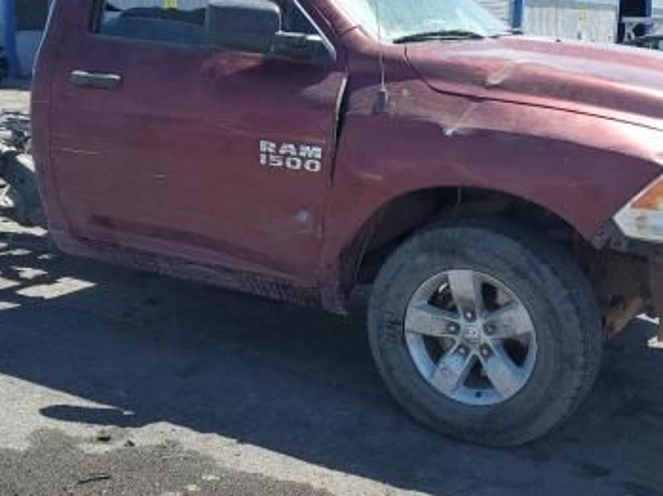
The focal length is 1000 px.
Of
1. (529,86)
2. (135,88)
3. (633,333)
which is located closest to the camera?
(529,86)

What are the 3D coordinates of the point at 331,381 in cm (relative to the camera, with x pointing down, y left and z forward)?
(62, 0, 466)

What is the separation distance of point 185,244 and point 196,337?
30.1 inches

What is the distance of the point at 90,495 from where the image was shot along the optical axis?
3476 millimetres

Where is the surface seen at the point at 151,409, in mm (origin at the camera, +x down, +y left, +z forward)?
(683, 765, 4236)

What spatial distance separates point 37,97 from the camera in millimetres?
4874

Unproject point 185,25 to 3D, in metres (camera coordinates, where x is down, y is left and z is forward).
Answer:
(-1.02, 0.67, 4.57)

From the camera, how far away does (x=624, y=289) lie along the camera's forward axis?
4.05 meters

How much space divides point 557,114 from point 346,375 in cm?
169

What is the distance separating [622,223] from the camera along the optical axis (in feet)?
11.7

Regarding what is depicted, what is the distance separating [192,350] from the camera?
4.99 meters

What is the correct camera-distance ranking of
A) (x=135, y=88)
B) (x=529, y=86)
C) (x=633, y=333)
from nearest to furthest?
(x=529, y=86) → (x=135, y=88) → (x=633, y=333)

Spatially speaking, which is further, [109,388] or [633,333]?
[633,333]

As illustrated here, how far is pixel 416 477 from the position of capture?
3714 mm

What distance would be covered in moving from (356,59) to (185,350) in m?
1.77

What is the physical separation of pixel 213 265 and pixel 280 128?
765 mm

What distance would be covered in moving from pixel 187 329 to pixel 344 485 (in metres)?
1.91

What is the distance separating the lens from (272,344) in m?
5.14

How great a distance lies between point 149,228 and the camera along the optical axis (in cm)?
469

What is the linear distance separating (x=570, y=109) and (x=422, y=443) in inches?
55.8

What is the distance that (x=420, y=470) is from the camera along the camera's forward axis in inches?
149

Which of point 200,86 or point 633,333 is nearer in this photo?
point 200,86

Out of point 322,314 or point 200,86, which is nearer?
point 200,86
